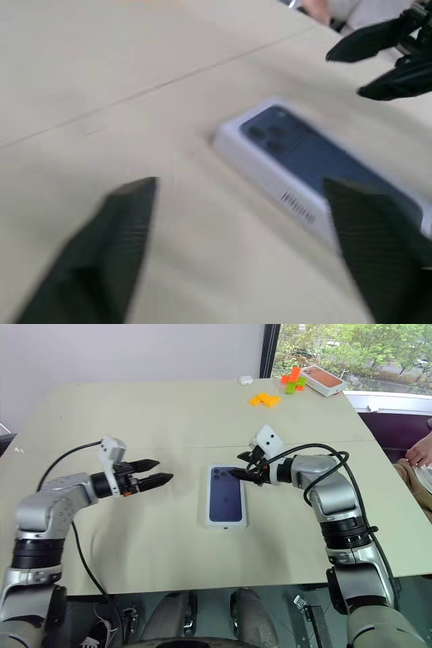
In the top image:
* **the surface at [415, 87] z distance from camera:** 21.1 cm
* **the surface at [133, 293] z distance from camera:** 7.5 cm
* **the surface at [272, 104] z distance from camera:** 25.6 cm
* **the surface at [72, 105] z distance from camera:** 22.1 cm
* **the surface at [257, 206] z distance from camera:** 20.2 cm
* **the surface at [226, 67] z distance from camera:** 32.8 cm
